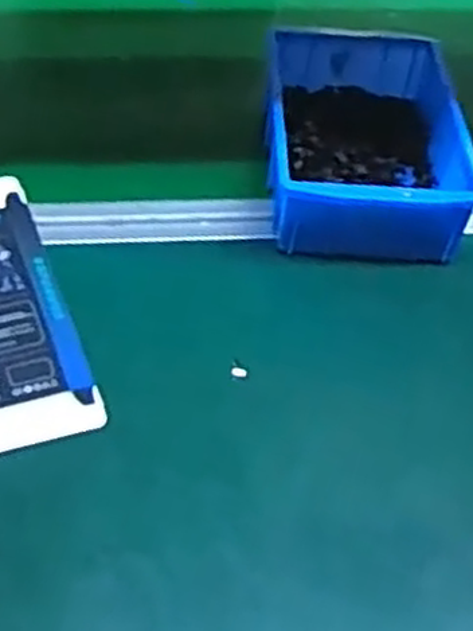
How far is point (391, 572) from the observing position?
0.518 meters

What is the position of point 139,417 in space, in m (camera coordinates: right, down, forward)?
(-0.056, 0.058, 0.542)

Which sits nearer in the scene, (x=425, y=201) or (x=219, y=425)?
(x=219, y=425)

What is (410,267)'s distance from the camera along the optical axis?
66.7 cm

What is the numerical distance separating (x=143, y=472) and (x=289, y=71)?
37.7 centimetres

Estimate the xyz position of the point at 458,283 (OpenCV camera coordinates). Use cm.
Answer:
(15.3, -2.3, 67.1)

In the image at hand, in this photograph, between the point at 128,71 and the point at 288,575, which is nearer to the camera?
the point at 288,575

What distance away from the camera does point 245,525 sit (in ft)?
1.682

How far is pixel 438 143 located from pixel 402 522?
295mm

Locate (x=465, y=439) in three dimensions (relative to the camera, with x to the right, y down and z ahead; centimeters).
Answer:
(13.5, 7.3, 58.2)

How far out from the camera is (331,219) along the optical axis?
62.8 cm

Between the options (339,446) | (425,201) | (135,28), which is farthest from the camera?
(135,28)

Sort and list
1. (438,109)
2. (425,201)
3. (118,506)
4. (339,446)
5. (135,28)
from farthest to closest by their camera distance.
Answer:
(135,28) → (438,109) → (425,201) → (339,446) → (118,506)

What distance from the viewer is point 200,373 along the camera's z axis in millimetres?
569

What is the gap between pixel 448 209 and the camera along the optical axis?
62.2cm

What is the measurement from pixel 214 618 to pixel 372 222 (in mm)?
275

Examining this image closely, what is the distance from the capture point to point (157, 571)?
489 millimetres

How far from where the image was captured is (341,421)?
57.3cm

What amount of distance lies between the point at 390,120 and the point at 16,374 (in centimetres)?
39.3

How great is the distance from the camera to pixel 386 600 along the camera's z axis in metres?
0.509

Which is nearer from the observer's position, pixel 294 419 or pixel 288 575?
pixel 288 575

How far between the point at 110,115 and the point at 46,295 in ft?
1.165

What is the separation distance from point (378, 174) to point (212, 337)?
0.579 feet
